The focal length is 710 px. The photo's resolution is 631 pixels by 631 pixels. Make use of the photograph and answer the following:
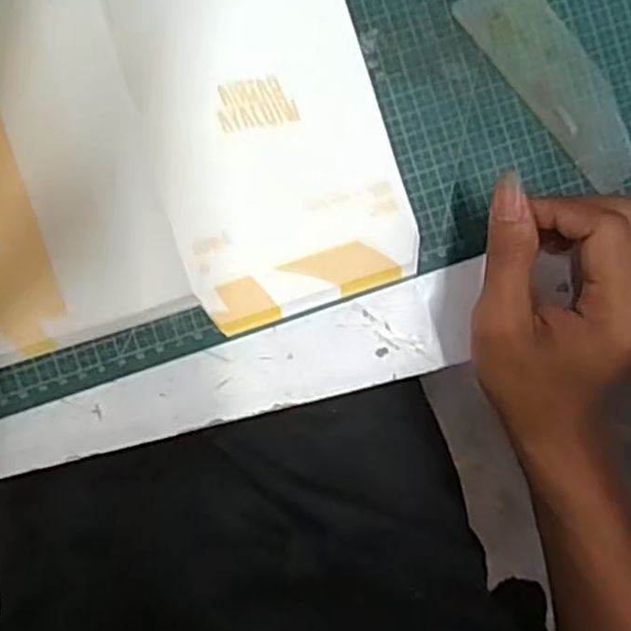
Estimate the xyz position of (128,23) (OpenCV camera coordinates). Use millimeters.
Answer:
(-89, -139, 324)

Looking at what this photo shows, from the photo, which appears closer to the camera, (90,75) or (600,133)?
(90,75)

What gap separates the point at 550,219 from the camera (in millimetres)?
316

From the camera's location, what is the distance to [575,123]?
0.36 meters

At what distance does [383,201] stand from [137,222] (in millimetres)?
120

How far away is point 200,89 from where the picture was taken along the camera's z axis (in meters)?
0.33

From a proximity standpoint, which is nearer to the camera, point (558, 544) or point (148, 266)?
point (148, 266)

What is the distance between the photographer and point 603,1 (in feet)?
1.17

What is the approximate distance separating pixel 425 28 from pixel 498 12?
0.126 feet

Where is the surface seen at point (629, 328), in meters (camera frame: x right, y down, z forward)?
(0.129, 0.005, 0.299)

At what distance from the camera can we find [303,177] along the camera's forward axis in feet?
1.13

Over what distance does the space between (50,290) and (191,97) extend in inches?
4.50

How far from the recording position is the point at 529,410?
329mm

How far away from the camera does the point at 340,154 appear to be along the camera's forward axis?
0.34 metres

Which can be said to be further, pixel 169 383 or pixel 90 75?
pixel 169 383

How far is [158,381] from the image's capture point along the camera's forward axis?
0.36 metres

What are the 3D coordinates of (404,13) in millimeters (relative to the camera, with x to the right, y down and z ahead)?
(44, -151, 344)

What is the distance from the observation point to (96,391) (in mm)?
355

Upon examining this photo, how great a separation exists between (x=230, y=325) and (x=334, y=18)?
0.16 m

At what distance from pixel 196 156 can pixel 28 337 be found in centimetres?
11.8

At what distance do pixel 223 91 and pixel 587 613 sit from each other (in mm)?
317
